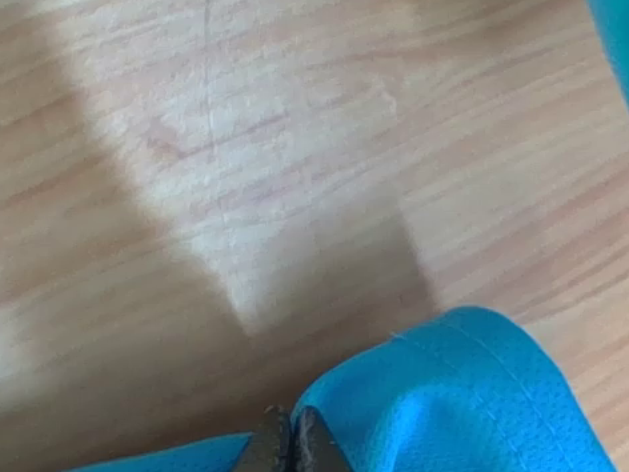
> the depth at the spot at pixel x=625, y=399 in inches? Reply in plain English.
Somewhere near 8.2 inches.
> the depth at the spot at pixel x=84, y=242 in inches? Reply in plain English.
Somewhere near 5.8 inches.
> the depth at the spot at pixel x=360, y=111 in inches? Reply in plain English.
Somewhere near 6.2 inches.
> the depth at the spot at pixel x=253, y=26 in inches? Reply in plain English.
Somewhere near 5.7 inches.
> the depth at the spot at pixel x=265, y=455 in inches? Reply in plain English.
Somewhere near 4.7 inches.
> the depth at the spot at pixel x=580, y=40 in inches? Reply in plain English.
Somewhere near 6.7 inches.
